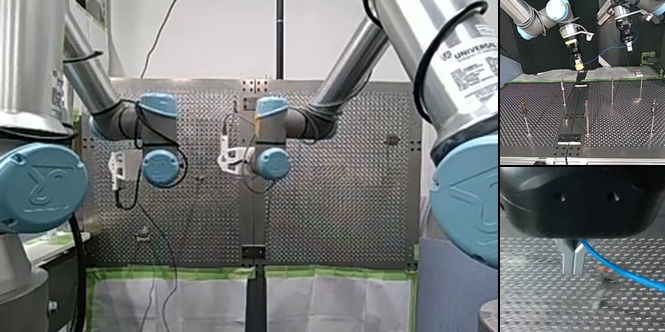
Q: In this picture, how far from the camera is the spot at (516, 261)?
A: Depth: 52.0 cm.
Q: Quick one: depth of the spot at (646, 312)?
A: I'd estimate 49.0 cm.
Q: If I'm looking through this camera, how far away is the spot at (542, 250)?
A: 54.0 cm from the camera.
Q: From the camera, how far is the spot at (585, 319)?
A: The spot at (585, 319) sits about 47.3 cm away.
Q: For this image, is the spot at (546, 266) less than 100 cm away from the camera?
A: yes
